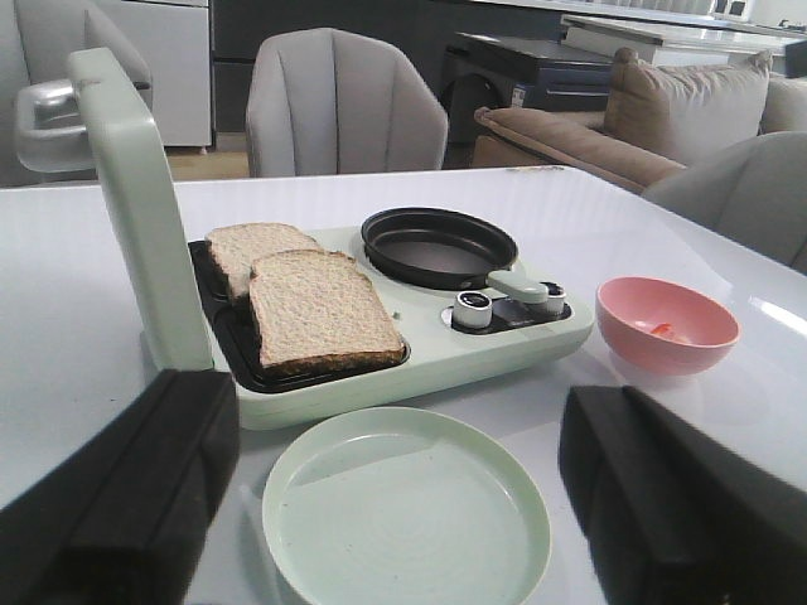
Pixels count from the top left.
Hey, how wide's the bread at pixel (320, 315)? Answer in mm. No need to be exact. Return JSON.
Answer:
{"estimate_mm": 103}
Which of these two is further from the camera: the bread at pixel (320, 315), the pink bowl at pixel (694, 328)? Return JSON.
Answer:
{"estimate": "pink bowl"}
